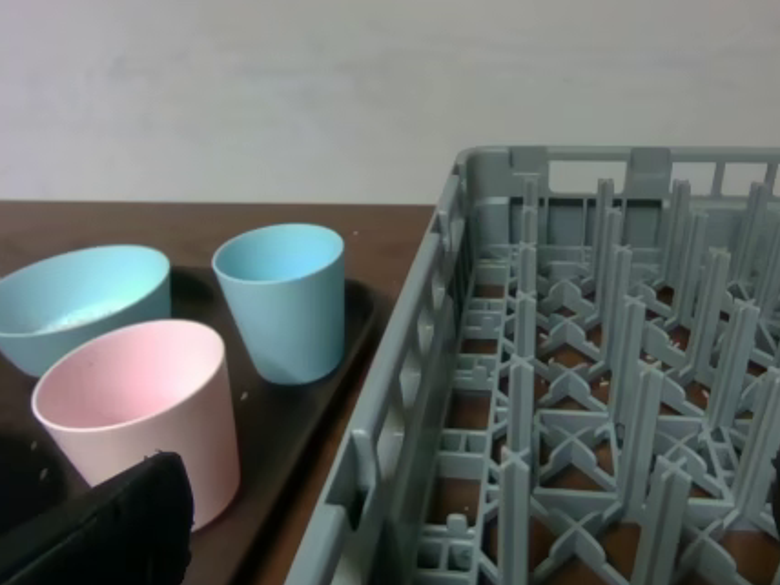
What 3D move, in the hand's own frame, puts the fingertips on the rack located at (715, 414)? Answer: 0.13 meters right, then 0.12 meters down, then 0.19 meters forward
